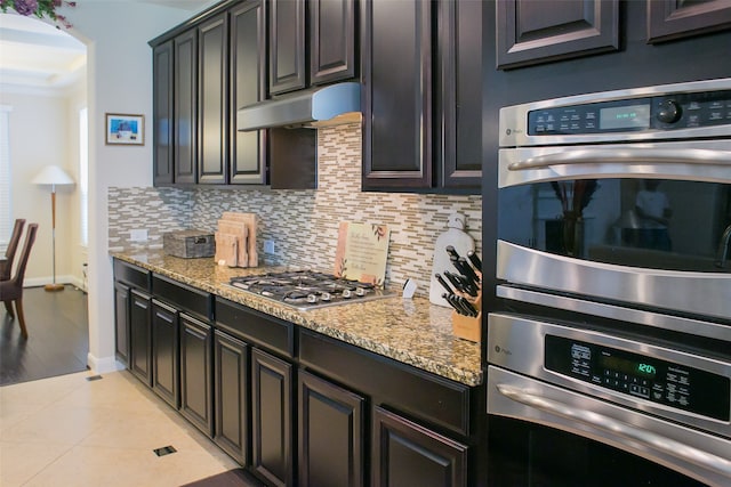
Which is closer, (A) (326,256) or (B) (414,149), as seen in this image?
(B) (414,149)

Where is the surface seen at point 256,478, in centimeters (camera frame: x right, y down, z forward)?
(-52, 113, 272)

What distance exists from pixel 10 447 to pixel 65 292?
5.02 m

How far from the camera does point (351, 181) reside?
295cm

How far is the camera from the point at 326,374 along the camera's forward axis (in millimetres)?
2113

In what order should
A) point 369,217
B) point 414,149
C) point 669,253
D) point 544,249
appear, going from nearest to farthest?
point 669,253, point 544,249, point 414,149, point 369,217

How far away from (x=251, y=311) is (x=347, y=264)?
0.62 metres

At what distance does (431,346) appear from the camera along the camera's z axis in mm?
1757

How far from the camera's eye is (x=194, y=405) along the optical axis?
314 cm

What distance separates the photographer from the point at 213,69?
360 centimetres

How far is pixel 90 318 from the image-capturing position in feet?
14.7

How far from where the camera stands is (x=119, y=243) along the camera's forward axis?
14.4 feet

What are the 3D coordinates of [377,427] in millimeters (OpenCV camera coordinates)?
(39, 600, 1857)

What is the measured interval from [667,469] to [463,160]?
1110 millimetres

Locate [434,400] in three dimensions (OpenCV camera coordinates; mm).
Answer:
(198, 452, 1633)

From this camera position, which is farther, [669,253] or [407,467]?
[407,467]

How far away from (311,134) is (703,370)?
96.9 inches

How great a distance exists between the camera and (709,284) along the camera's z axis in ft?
3.30

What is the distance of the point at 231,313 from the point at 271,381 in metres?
0.45

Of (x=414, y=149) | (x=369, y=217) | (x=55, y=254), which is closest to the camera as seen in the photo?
(x=414, y=149)

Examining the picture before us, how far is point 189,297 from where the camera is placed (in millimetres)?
3125

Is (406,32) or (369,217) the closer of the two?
(406,32)

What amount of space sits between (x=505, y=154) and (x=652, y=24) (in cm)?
40
